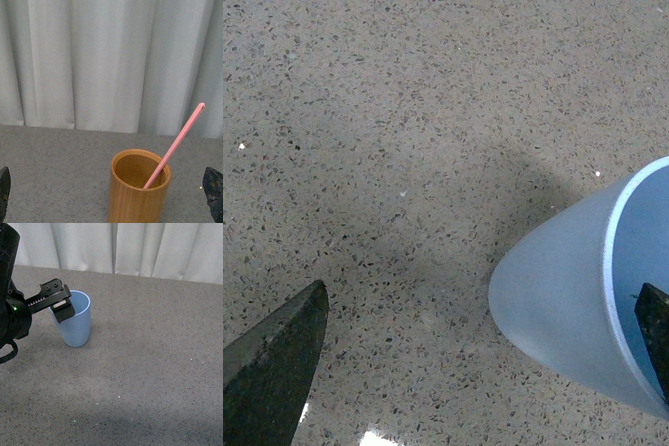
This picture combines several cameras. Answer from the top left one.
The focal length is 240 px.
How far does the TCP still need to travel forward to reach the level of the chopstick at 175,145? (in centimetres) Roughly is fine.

18cm

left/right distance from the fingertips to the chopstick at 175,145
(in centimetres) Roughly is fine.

12cm to the right

